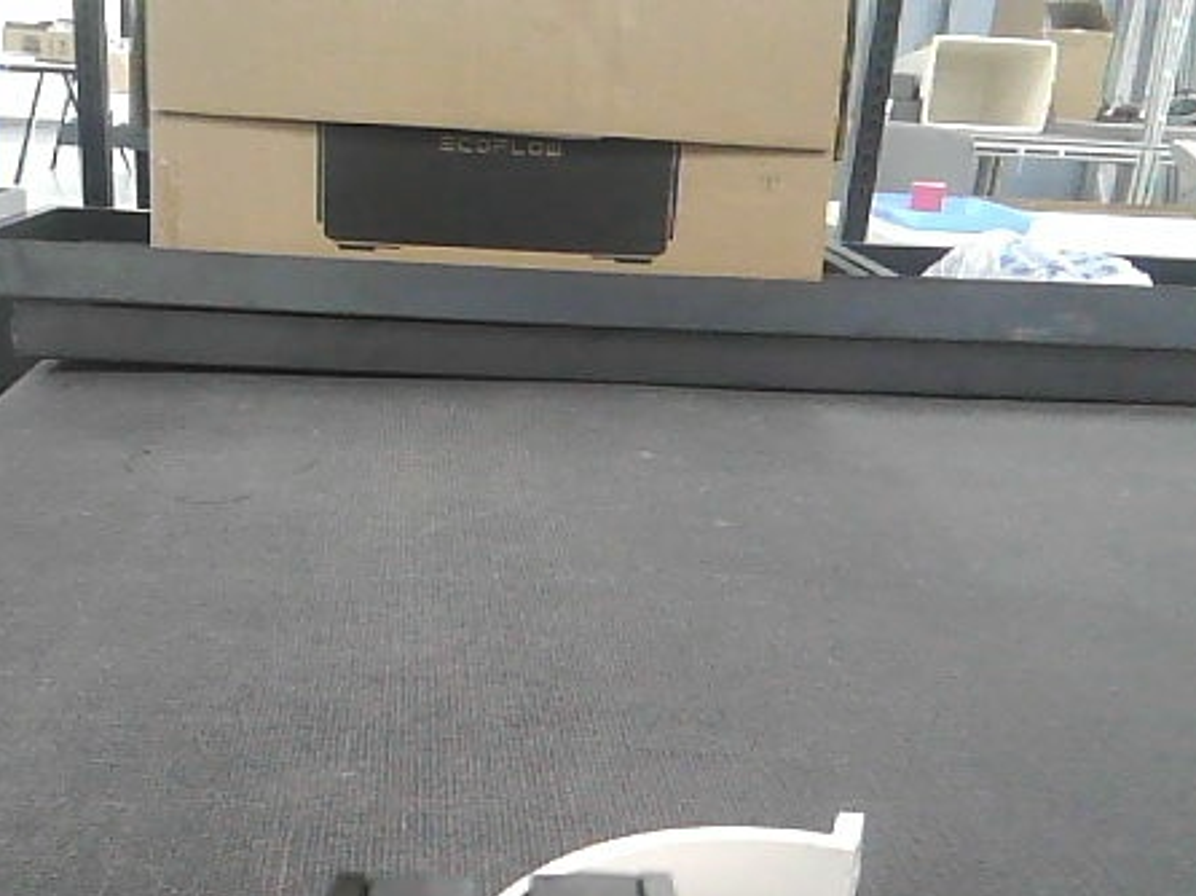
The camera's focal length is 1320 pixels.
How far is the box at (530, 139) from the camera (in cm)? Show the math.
Actual span ≈ 45.6 cm
Edge pixels: (151, 139), (835, 139)
Span in the image = 835 − 151 = 684 px
Depth = focal length × actual span / span in the image = 1320 × 45.6 / 684 = 88.0 cm
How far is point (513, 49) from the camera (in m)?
0.853
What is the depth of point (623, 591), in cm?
57.9
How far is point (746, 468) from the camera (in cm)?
75.9
